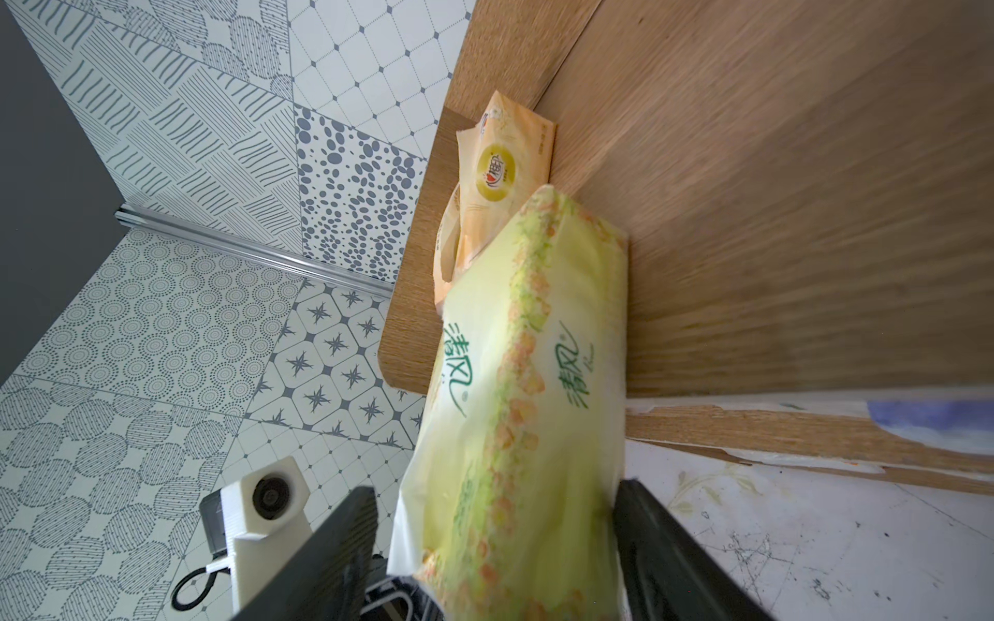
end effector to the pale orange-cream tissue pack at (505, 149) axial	17.9 cm.
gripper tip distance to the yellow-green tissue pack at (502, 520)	1.6 cm.
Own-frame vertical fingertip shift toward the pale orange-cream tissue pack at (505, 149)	Up.
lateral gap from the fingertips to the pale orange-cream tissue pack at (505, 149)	Right 0.7 cm.
